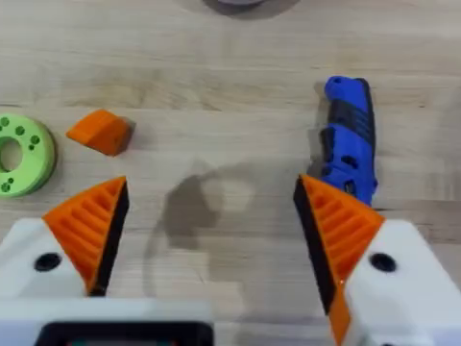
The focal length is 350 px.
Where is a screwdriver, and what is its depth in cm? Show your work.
Position in the image: (348, 136)
Edge pixels: (321, 139), (374, 140)
Apparent size = √((374 - 321)² + (140 - 139)²) = 53 px
Actual size ≈ 5.1 cm
Distance from the camera = focal length · actual size / apparent size = 350 · 5.1 / 53 = 33.7 cm
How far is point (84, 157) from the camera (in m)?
0.385
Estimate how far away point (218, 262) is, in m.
0.374
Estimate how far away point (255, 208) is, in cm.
37.8
